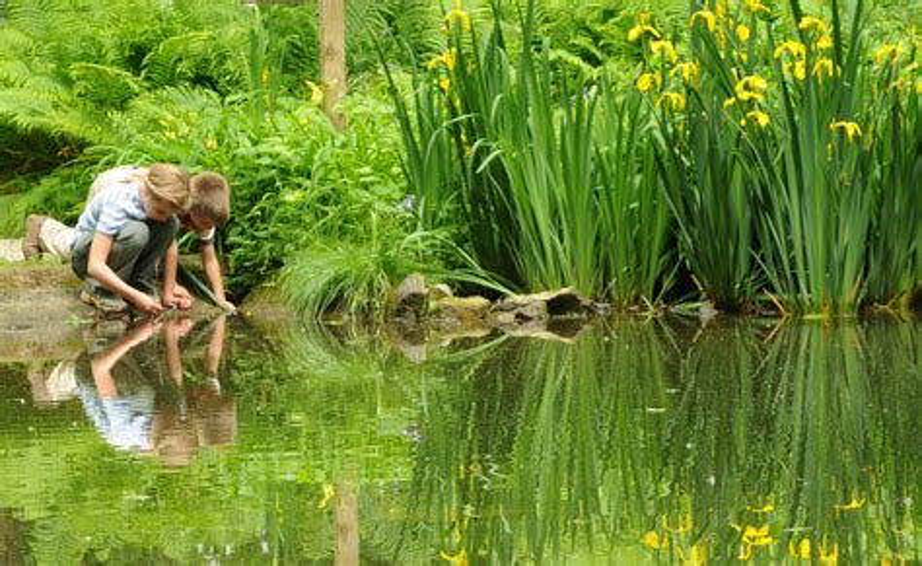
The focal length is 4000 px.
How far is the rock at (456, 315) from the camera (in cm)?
1907.8
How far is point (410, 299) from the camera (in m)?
19.375
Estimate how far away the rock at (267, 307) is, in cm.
2119.5
